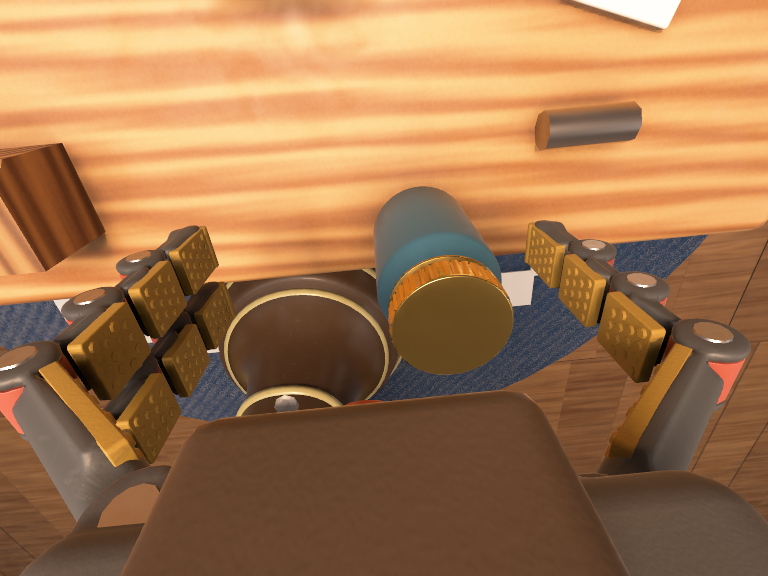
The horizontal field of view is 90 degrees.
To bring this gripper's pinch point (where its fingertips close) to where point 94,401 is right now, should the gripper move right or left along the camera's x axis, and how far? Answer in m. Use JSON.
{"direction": "left", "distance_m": 0.051}

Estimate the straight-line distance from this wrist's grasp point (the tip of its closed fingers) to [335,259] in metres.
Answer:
0.128

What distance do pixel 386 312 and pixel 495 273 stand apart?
0.060 m

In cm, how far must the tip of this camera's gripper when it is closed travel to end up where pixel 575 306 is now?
8.1

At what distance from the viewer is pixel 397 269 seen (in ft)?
0.633

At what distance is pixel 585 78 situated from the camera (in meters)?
0.238

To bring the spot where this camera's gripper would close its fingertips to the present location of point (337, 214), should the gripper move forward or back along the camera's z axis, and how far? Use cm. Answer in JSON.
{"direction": "forward", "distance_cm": 10.6}

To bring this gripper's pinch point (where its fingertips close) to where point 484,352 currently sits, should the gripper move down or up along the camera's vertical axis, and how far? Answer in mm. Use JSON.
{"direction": "down", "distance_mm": 45}

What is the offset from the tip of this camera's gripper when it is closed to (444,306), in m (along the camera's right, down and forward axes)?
(0.031, 0.022, 0.004)

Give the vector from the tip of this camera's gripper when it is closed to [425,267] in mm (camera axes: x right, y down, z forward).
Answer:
(23, 4, 7)

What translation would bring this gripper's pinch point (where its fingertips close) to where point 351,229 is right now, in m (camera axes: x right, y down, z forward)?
(-0.019, -0.029, 0.112)

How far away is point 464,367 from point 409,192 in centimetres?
12.3

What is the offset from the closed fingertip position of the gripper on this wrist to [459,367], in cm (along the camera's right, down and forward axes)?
(4.2, 5.3, 2.3)

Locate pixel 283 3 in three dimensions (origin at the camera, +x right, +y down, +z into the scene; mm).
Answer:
(-55, -156, 212)

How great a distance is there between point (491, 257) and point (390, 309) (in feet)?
0.196

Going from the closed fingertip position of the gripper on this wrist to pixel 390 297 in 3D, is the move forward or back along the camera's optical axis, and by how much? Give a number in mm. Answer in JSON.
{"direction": "forward", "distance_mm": 22}

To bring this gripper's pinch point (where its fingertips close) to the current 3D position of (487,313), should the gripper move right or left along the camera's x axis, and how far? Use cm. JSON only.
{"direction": "right", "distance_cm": 5.1}

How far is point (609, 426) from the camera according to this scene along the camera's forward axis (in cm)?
154.6

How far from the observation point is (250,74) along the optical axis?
8.98 inches

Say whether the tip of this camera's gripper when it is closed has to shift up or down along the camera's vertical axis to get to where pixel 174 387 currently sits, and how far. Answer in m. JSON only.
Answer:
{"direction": "down", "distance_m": 0.048}
